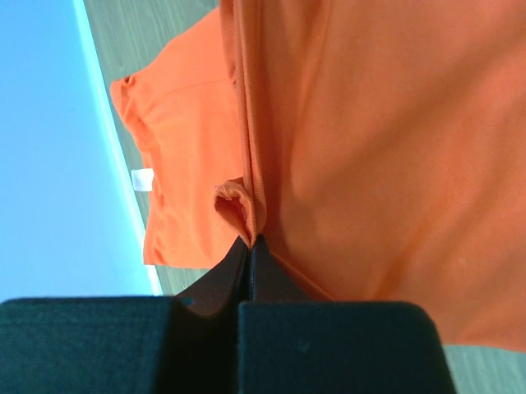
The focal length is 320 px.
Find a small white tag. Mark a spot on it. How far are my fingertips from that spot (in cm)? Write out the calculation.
Where the fingertips would meet: pixel (252, 236), depth ≈ 14.9 cm
Small white tag: pixel (141, 176), depth ≈ 37.8 cm
Forward = object depth - fingertip depth = 37.8 - 14.9 = 22.9 cm
Right of the fingertips ≈ -14.0 cm
Down from the fingertips ≈ -4.5 cm
Straight-line distance = √(forward² + right² + down²) = √(22.9² + (-14.0)² + (-4.5)²) = 27.2 cm
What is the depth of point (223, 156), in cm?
27.6
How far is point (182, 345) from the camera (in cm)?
4.0
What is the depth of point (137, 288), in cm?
45.1
